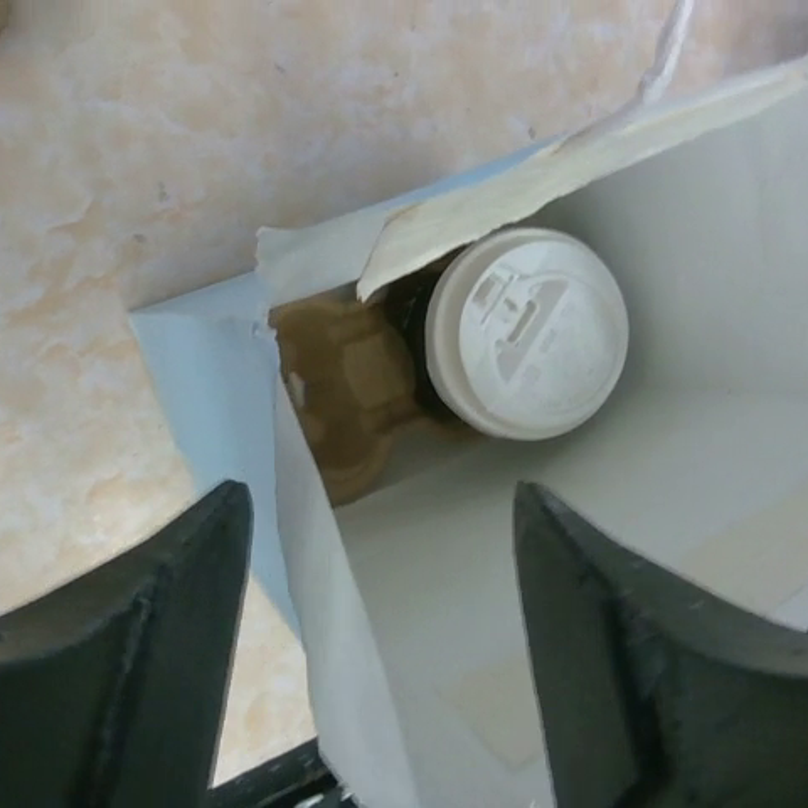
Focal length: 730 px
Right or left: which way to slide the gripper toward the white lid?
Right
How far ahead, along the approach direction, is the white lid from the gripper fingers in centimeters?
Approximately 13.4 cm
